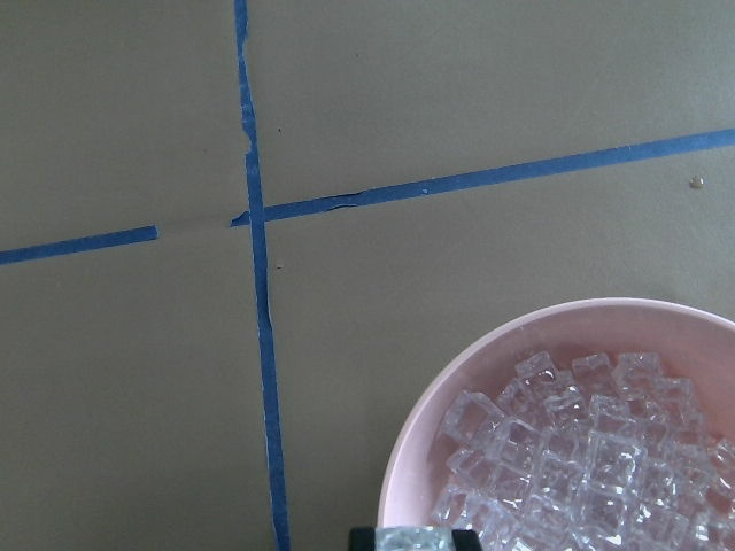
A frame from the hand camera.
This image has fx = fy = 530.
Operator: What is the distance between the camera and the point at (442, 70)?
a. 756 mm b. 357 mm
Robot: b. 357 mm
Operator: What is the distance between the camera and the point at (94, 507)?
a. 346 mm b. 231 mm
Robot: a. 346 mm
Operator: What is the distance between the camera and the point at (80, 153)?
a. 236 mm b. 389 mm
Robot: b. 389 mm
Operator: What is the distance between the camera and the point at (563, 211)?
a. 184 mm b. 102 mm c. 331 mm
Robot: c. 331 mm
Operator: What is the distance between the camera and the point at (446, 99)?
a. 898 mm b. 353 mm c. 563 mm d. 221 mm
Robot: b. 353 mm
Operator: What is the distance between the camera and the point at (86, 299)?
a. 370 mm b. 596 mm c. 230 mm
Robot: a. 370 mm
